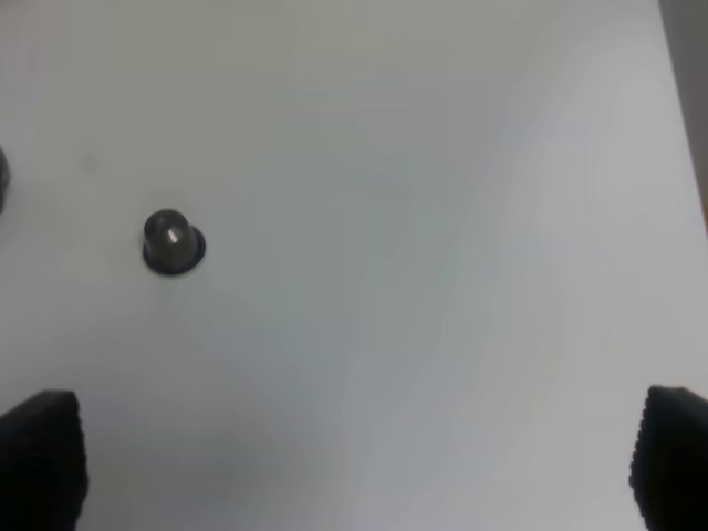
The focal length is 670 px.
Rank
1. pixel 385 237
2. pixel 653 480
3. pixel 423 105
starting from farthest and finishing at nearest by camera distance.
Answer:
pixel 423 105 > pixel 385 237 > pixel 653 480

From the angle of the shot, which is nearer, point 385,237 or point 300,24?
point 385,237

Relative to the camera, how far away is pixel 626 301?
16.06 inches

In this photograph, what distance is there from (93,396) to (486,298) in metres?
0.23

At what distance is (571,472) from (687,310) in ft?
0.43

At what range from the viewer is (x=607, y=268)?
1.372ft

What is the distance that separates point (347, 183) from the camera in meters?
0.43

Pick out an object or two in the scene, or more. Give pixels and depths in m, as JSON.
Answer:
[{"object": "dark coffee capsule", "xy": [173, 245], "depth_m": 0.374}]

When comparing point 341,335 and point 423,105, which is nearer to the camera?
point 341,335

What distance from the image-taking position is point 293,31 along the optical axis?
1.610ft

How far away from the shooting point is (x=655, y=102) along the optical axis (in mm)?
486

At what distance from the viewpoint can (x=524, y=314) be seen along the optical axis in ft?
1.31

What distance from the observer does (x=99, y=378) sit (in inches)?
14.18

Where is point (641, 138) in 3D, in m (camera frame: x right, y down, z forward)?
(0.196, -0.088, 0.470)

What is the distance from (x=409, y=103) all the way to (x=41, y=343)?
0.28 meters

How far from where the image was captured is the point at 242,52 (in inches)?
18.78

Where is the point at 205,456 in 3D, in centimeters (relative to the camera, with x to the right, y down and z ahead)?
(-7.7, 9.7, 34.6)

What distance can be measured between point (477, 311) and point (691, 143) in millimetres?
212
